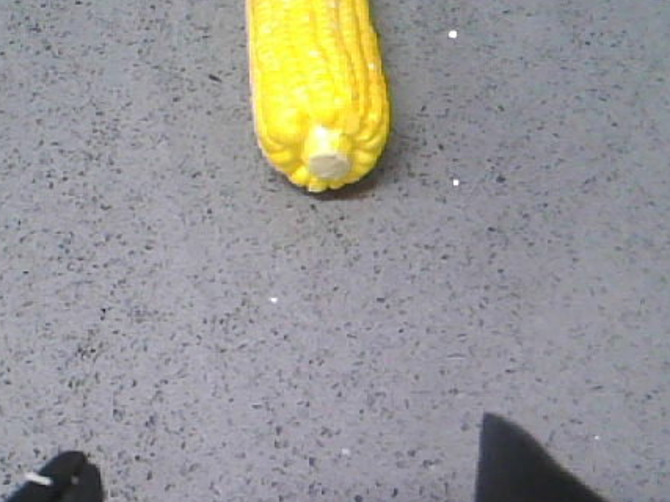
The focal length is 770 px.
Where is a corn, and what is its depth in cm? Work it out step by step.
Pixel: (317, 80)
Endpoints: (250, 65), (378, 52)
Apparent size = sqrt((378 - 250)^2 + (65 - 52)^2) = 129 px
Physical size ≈ 4.7 cm
Distance from the camera = focal length * physical size / apparent size = 770 * 4.7 / 129 = 28.1 cm
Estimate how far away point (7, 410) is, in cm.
25.5
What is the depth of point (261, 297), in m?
0.276
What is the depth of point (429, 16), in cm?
34.9
